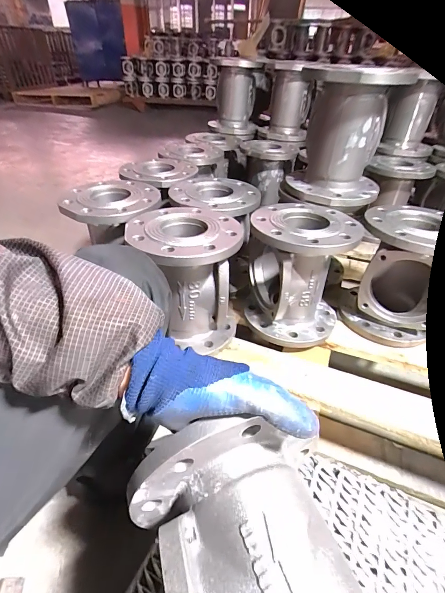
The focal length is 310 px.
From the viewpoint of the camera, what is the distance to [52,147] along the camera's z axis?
7.560 feet

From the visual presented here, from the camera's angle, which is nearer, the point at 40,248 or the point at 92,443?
the point at 40,248

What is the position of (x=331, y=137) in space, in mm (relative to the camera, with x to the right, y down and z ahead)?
(215, -312, 618)

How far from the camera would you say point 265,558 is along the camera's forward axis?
214 millimetres

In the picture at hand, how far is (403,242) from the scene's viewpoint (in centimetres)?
50.7

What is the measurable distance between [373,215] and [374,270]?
0.103m

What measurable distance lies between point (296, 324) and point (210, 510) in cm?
42.9

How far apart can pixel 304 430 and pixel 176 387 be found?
0.350 ft

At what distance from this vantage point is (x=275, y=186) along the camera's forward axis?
1034 mm

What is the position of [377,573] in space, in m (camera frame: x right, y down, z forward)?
(0.164, 0.295, 0.334)

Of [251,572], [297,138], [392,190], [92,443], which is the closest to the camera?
[251,572]

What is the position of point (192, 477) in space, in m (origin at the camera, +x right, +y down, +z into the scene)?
(-0.026, 0.154, 0.268)

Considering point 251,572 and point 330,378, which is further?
point 330,378

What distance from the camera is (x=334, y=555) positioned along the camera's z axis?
0.751 ft

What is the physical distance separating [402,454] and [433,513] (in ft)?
0.791

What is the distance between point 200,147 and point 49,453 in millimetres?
928

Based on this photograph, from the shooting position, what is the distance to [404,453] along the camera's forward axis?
0.593m

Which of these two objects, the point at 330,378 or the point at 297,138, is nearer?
the point at 330,378

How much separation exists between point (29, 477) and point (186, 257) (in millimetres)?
299

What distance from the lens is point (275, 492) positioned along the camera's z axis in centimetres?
24.8

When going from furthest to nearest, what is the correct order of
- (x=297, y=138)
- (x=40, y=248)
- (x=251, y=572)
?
1. (x=297, y=138)
2. (x=40, y=248)
3. (x=251, y=572)

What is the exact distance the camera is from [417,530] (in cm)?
36.3

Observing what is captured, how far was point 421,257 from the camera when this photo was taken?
520mm
